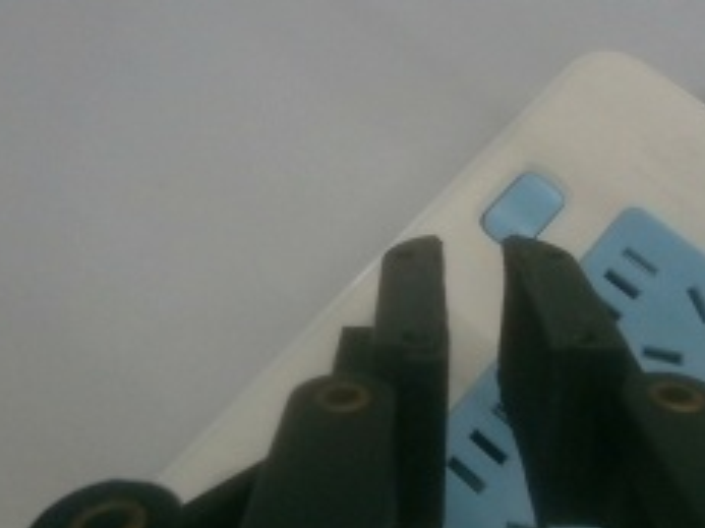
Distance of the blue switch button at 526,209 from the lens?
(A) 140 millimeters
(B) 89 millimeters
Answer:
A
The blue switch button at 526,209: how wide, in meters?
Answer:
0.012 meters
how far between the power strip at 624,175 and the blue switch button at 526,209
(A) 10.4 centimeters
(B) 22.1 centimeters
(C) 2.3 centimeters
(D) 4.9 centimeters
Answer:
C
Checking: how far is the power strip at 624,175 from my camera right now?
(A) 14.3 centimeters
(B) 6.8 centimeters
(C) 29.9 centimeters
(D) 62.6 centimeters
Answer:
A
